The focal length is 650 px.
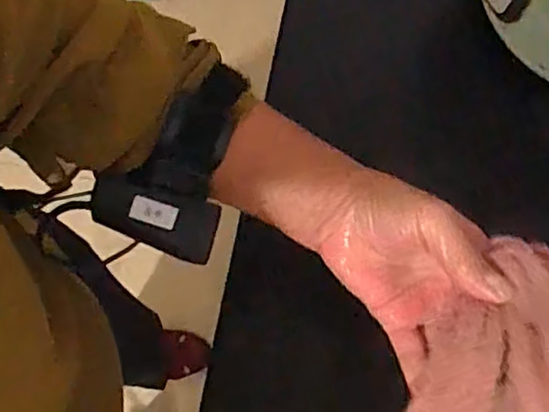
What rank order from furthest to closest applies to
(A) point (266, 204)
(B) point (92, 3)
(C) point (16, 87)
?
(A) point (266, 204)
(B) point (92, 3)
(C) point (16, 87)

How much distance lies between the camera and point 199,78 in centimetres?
34.8

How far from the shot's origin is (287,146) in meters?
0.368

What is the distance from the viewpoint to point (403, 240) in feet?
1.196

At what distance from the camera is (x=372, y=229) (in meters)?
0.371

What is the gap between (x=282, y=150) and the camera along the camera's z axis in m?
0.368

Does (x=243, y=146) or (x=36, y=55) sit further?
(x=243, y=146)

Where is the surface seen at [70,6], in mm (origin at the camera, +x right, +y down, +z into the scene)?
(-105, -103, 331)

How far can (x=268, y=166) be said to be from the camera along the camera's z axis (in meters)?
0.370

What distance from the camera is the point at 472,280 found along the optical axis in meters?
0.341

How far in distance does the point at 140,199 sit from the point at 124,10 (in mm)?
103

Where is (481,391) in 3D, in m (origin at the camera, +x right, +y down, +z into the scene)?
(0.098, 0.087, 0.312)

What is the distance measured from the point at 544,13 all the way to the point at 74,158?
0.412 meters

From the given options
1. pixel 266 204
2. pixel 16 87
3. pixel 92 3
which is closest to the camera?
pixel 16 87

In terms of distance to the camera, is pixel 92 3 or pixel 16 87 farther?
pixel 92 3

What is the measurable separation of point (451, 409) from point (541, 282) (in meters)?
0.078

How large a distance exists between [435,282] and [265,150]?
5.06 inches

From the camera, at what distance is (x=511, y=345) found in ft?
1.077

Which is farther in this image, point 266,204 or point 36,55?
point 266,204

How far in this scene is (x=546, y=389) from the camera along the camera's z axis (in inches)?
12.32

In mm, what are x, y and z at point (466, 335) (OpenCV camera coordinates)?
(97, 65, 332)

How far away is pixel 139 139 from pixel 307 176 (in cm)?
9.6

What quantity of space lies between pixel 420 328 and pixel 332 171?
0.343 feet
